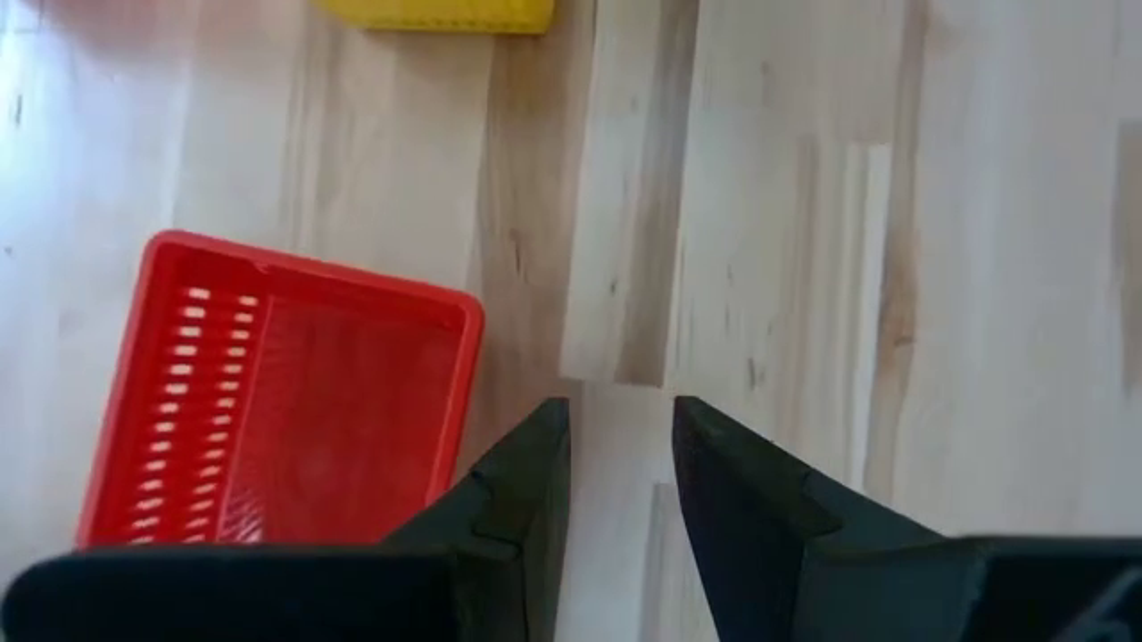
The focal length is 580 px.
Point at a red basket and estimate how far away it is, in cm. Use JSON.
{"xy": [282, 421], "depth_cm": 24.5}
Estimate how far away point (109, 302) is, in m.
0.254
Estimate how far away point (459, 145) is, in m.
0.252
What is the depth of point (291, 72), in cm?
25.5
